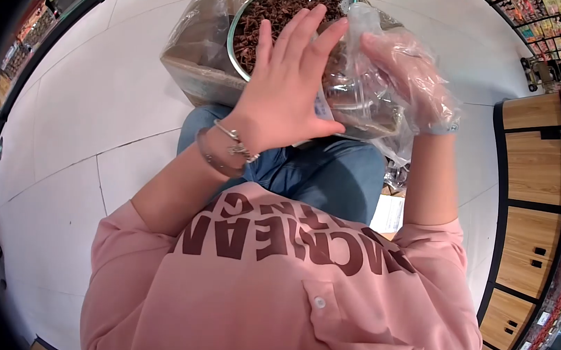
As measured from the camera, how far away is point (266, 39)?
0.186 meters

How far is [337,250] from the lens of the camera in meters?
0.215

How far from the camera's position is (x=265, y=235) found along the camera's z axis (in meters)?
0.202

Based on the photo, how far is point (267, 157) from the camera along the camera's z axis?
1.792 ft

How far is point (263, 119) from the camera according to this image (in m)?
0.187

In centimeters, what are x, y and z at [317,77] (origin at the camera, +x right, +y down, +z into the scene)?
(3.1, -8.7, 17.4)

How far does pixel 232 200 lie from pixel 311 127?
0.486ft

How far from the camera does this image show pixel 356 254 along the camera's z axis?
20.8 cm

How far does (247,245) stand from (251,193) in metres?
0.159

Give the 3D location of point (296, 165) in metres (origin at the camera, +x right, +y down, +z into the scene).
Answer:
(0.042, -0.025, 0.564)

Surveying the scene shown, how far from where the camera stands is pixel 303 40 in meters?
0.162

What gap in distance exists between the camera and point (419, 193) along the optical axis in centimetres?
23.8

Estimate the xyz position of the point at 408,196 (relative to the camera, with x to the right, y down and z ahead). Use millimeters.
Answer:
(180, 31, 263)

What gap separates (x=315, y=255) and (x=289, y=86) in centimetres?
16.1

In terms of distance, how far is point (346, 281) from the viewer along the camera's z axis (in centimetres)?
17.2
